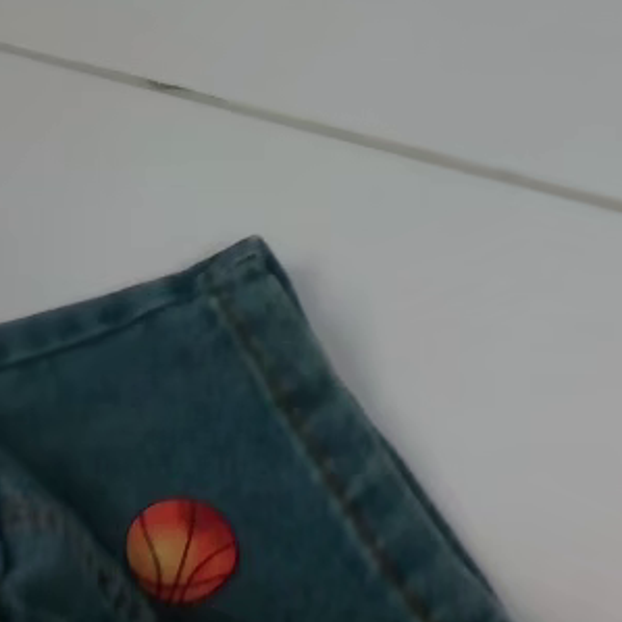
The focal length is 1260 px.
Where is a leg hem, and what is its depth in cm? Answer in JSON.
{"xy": [350, 456], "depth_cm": 31.7}
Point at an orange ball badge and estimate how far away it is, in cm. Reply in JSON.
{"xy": [182, 550], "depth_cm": 30.7}
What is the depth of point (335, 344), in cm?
35.7
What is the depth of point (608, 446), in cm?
33.0
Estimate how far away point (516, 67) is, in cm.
42.8
